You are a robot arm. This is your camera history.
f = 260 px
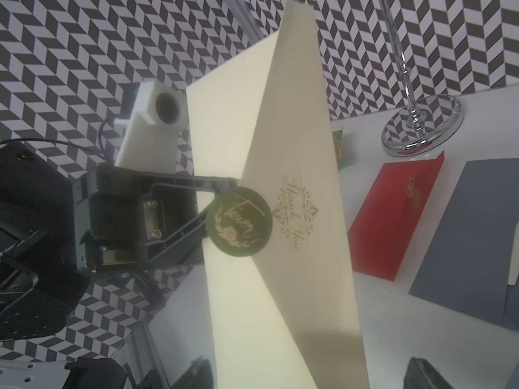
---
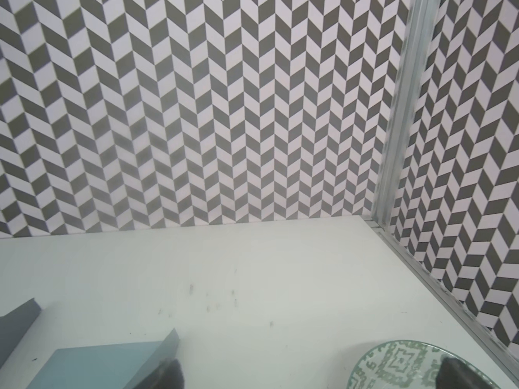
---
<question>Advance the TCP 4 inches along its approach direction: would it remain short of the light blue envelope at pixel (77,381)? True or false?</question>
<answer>False</answer>
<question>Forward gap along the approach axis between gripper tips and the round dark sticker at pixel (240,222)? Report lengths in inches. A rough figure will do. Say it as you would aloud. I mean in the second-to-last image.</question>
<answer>Two inches</answer>
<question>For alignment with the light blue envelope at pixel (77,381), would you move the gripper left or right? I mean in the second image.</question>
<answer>Left</answer>
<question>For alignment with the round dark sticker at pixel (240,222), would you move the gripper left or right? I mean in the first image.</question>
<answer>Left</answer>
